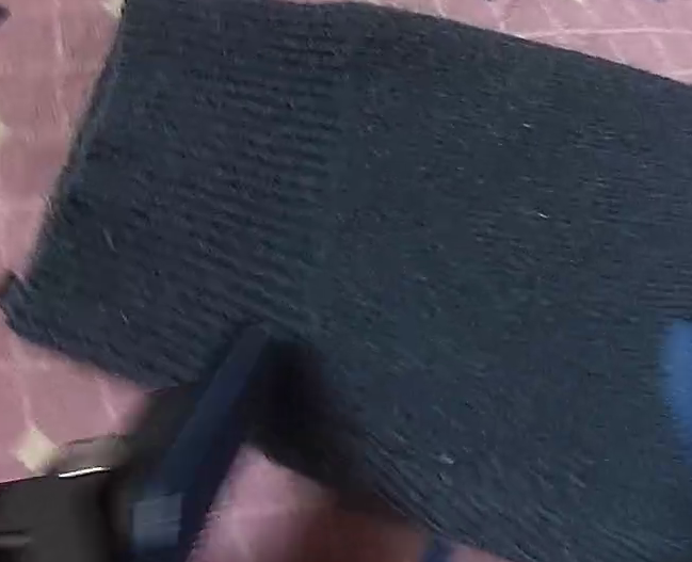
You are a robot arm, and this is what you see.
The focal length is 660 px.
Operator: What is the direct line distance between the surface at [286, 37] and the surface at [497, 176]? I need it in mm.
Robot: 61 mm.
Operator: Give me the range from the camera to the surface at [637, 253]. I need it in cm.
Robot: 14.1 cm.
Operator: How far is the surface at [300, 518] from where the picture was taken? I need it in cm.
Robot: 12.2 cm.
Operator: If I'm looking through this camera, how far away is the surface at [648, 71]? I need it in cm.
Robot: 17.8 cm.
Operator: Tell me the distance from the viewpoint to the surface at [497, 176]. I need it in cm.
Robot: 14.6 cm.
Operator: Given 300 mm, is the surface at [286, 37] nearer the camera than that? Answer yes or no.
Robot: Yes.
